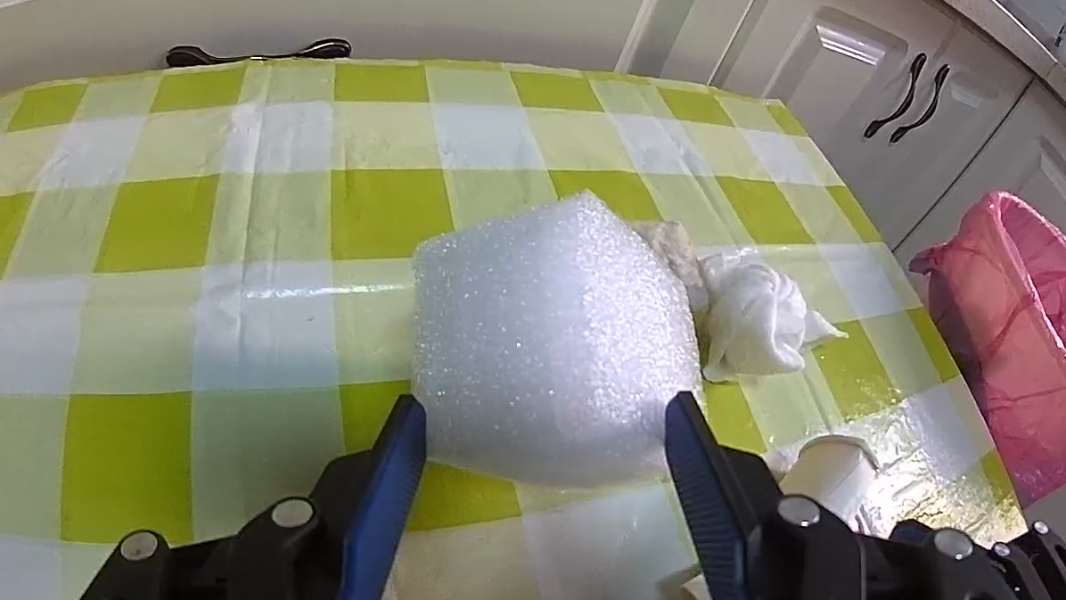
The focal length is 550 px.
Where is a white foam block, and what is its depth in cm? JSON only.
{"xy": [550, 337], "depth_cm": 10.8}
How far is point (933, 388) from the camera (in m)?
0.277
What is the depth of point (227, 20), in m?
0.285
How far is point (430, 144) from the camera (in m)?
0.282
